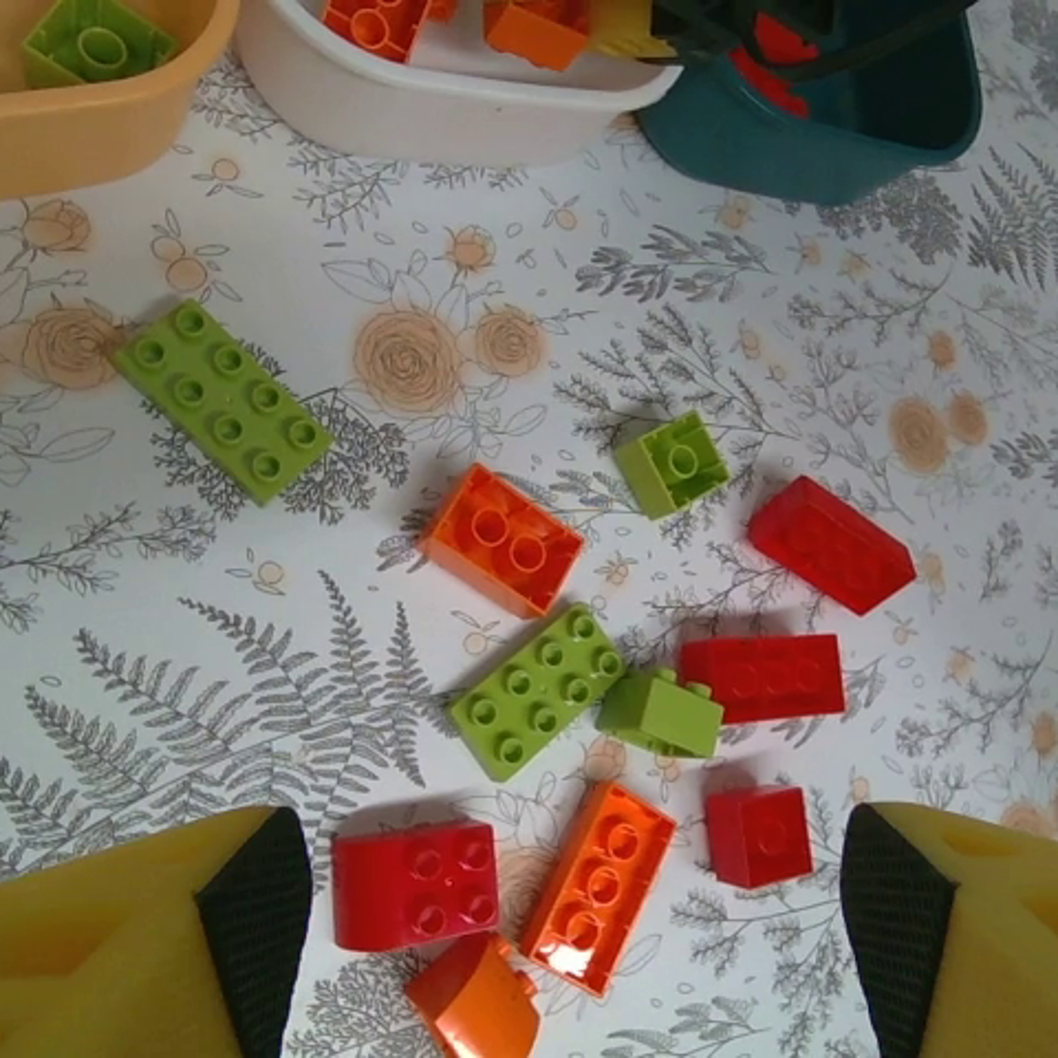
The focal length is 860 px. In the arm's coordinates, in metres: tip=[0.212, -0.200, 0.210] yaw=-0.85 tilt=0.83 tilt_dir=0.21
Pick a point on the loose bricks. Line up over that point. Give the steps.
Loose bricks: at (534, 691)
Going straight down, the gripper lands at: (273, 784)
Gap right in the picture ≈ 0.083 m
Gap up in the picture ≈ 0.029 m
Picture right, in the arm's axes = (cos(yaw), sin(yaw)) = (cos(-0.85), sin(-0.85)) = (0.660, -0.751)
Picture up, in the arm's axes = (-sin(yaw), cos(yaw)) = (0.751, 0.660)
Move = gap right × picture right + gap up × picture up = 0.083 × (0.660, -0.751) + 0.029 × (0.751, 0.660) = (0.077, -0.043) m
Goal = tip + move = (0.212, -0.200) + (0.077, -0.043) = (0.289, -0.243) m
Length of the move = √(0.077² + (-0.043)²) = 0.088 m
Lined up before moving (within 0.02 m)? 0.088 ≥ 0.02, so no
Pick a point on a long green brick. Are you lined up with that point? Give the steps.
Long green brick: at (221, 397)
Going straight down, the gripper lands at: (273, 784)
Gap right in the picture ≈ -0.026 m
Gap up in the picture ≈ 0.117 m
Picture right, in the arm's axes = (cos(yaw), sin(yaw)) = (cos(-0.85), sin(-0.85)) = (0.660, -0.751)
Picture up, in the arm's axes = (-sin(yaw), cos(yaw)) = (0.751, 0.660)
Move = gap right × picture right + gap up × picture up = -0.026 × (0.660, -0.751) + 0.117 × (0.751, 0.660) = (0.071, 0.097) m
Goal = tip + move = (0.212, -0.200) + (0.071, 0.097) = (0.283, -0.103) m
Length of the move = √(0.071² + 0.097²) = 0.120 m
Lined up (within 0.02 m)? 0.120 ≥ 0.02, so no
